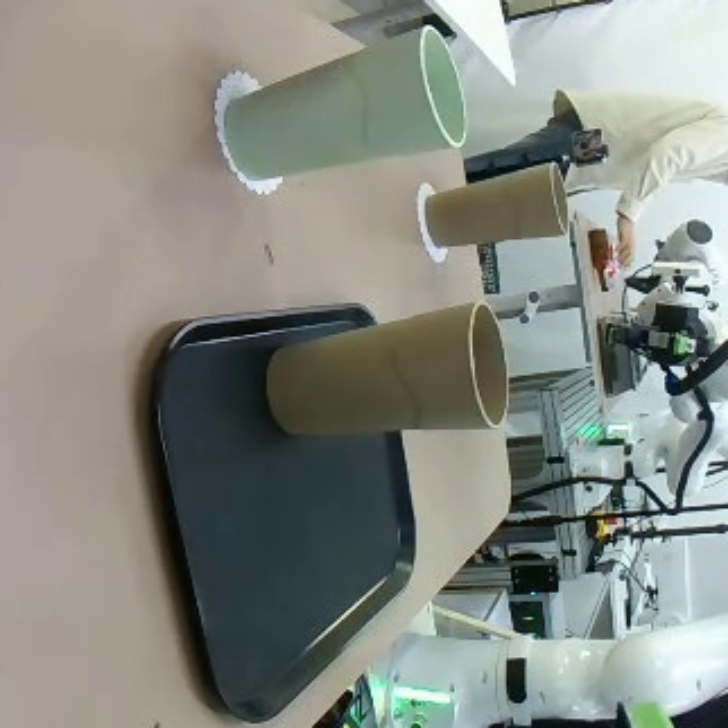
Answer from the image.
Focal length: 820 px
In terms of distance to the camera, between the mint cup at (380,100) and the black tray at (290,523) the larger belongs to the black tray.
Width-wise, the brown cup at (426,371) comes in at 0.071 m.
The z-distance from the camera to the brown cup at (426,371) is 0.520 m.
The length of the brown cup at (426,371) is about 0.169 m.
The brown cup at (426,371) lies at a distance from the mint cup at (380,100) of about 0.181 m.
